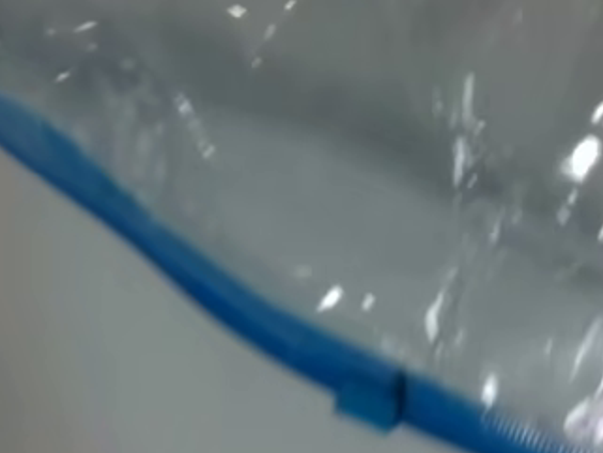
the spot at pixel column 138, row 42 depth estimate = 0.265 m
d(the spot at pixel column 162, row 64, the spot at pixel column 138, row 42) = 0.010 m
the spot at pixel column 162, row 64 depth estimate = 0.260 m
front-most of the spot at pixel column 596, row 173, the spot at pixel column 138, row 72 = The spot at pixel column 596, row 173
